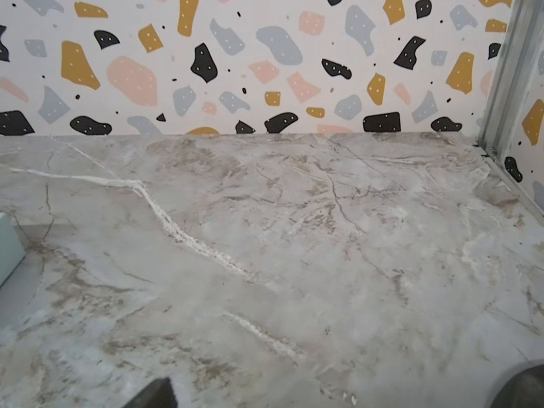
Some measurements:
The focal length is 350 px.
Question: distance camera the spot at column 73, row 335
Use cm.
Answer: 26.3cm

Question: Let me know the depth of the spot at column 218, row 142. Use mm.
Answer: 469mm

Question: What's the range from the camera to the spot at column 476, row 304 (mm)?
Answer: 240mm

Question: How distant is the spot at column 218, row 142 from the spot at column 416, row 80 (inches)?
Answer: 11.1in

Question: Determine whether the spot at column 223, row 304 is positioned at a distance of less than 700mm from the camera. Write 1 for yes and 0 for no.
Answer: 1

